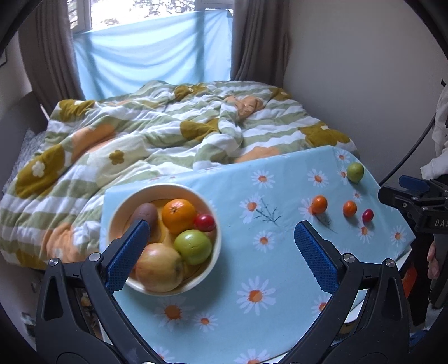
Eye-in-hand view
Operator: Does the red tomato @ <367, 216> have to move farther from or closer to the camera to get to the big apple @ <158, 267>?
Robot: Closer
Operator: Would you say the cherry tomato @ <205, 223> is wider than 0.7 in? (Y/N)
Robot: Y
Operator: If the robot picked up the kiwi, which horizontal direction would it need to carry it to reach the red tomato @ <367, 216>?
Robot: Right
